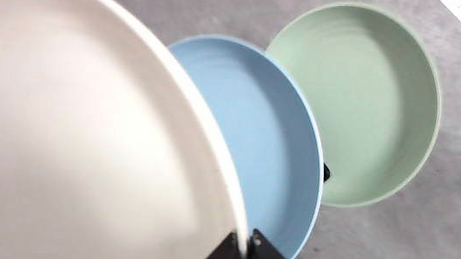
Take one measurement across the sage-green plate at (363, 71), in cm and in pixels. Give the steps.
Real size ≈ 19.8 cm
Opposite edges: (330, 4), (398, 189)
Apparent size = √((398 − 330)² + (189 − 4)²) = 197 px
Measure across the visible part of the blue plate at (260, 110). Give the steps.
Real size ≈ 16.8 cm
Opposite edges: (221, 37), (308, 234)
Apparent size = √((308 − 221)² + (234 − 37)²) = 215 px
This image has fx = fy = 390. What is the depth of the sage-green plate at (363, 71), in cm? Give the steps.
Distance = focal length × real size / apparent size = 390 × 19.8 / 197 = 39.2 cm
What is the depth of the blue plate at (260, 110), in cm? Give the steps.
Distance = focal length × real size / apparent size = 390 × 16.8 / 215 = 30.5 cm
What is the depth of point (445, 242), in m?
0.503
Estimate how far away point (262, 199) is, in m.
0.322
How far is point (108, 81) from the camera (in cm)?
15.0
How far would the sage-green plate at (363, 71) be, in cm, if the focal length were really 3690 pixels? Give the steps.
Distance = focal length × real size / apparent size = 3690 × 19.8 / 197 = 370.9 cm
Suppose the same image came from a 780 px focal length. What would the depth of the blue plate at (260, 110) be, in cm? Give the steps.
Distance = focal length × real size / apparent size = 780 × 16.8 / 215 = 60.9 cm
